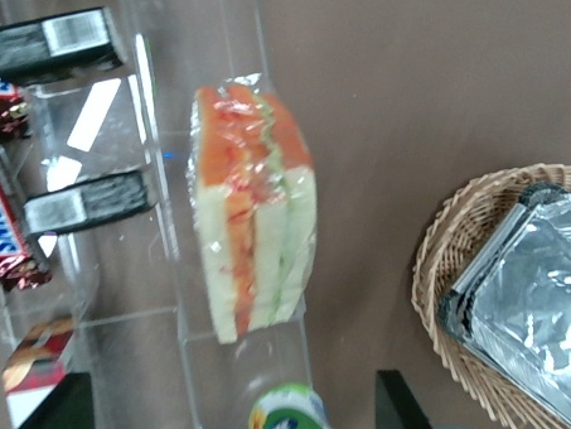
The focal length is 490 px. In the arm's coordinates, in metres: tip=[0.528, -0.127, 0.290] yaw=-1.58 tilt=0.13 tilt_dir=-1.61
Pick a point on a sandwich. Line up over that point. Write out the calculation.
Sandwich: at (252, 211)
Where the gripper would land: (227, 291)
Gap right in the picture ≈ 0.011 m
Gap up in the picture ≈ 0.046 m
Picture right, in the arm's axes = (cos(yaw), sin(yaw)) = (cos(-1.58), sin(-1.58)) = (-0.009, -1.000)
Picture up, in the arm's axes = (-sin(yaw), cos(yaw)) = (1.000, -0.009)
Move = gap right * picture right + gap up * picture up = 0.011 * (-0.009, -1.000) + 0.046 * (1.000, -0.009) = (0.046, -0.011) m
New position = tip + move = (0.528, -0.127) + (0.046, -0.011) = (0.574, -0.138) m
Distance to move = sqrt(0.046^2 + (-0.011)^2) = 0.047 m
Lined up already (within 0.02 m)? 0.047 >= 0.02, so no
